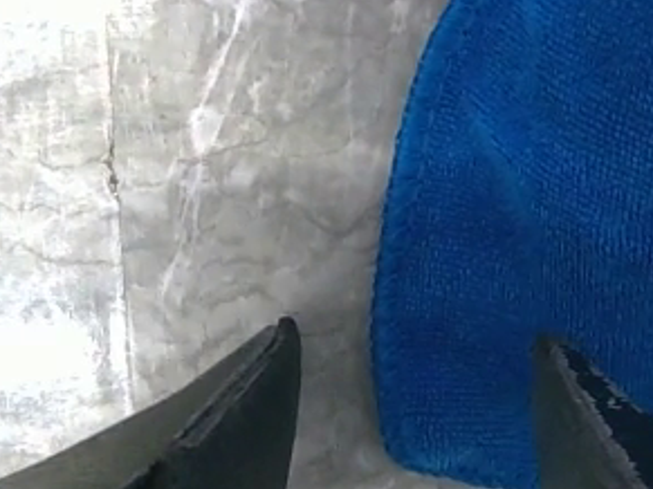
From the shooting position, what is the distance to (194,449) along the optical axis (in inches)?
3.73

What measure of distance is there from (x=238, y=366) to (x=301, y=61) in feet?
0.167

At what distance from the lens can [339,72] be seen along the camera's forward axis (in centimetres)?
14.5

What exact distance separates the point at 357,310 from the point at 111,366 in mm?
43

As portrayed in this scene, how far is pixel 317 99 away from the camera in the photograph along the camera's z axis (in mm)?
146

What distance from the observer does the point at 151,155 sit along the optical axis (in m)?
0.146

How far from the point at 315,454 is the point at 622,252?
2.77 inches

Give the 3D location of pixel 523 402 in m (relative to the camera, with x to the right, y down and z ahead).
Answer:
(0.033, 0.026, 0.144)

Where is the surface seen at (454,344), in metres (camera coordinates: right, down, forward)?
(0.021, 0.017, 0.145)

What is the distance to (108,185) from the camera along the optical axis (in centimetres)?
14.7

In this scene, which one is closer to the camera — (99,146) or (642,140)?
(642,140)

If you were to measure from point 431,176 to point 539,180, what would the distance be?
0.077 feet

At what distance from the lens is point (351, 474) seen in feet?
0.534

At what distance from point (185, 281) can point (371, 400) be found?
39 mm

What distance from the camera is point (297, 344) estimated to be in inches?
5.95

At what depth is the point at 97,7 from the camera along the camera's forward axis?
140 millimetres

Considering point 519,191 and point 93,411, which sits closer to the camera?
point 519,191

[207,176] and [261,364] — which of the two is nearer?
[261,364]

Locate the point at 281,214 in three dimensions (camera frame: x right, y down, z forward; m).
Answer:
(-0.007, -0.005, 0.150)

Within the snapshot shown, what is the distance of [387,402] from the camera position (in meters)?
0.156

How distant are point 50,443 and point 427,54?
92 mm
